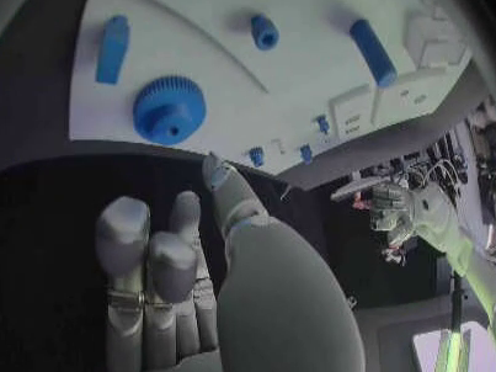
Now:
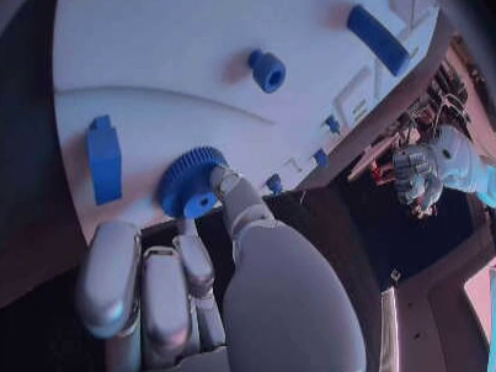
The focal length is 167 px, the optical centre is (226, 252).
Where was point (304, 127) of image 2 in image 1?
[295, 111]
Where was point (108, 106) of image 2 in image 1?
[129, 9]
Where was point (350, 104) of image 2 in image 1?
[343, 112]
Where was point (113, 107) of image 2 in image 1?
[133, 11]
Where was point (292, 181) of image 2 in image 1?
[274, 163]
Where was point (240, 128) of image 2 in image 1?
[233, 79]
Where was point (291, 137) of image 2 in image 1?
[280, 114]
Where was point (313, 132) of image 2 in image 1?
[303, 124]
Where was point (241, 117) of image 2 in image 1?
[236, 69]
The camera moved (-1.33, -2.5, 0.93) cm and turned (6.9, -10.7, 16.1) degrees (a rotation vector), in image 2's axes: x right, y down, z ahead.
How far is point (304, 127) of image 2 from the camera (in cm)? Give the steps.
Same point in image 1: (295, 111)
Lens distortion: too large to triangulate
Estimated depth ≈ 15.4 cm
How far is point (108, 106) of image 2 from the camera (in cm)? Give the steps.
Same point in image 1: (129, 9)
Lens distortion: too large to triangulate
Estimated depth ≈ 4.8 cm
